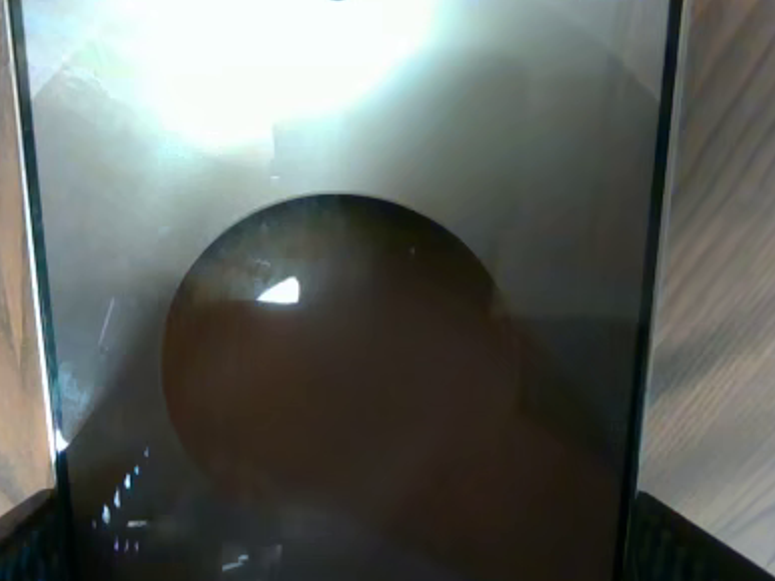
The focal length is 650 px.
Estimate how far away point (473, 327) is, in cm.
8.5
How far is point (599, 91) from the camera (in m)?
0.077
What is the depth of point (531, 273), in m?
0.084
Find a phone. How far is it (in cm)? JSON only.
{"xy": [347, 127], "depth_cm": 8.0}
